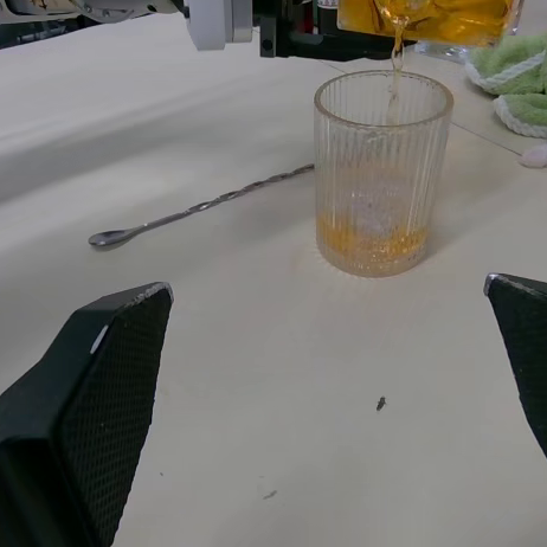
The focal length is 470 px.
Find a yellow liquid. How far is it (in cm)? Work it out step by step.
Location: (459, 13)
Edges: (340, 0), (508, 16)
Span in pixels = sqrt((508 - 340)^2 + (16 - 0)^2) = 169 px
Real span ≈ 8.2 cm
Distance from the camera = focal length * real span / span in pixels = 470 * 8.2 / 169 = 22.8 cm
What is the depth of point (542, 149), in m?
0.34
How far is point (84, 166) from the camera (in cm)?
37.4
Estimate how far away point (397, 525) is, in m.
0.18
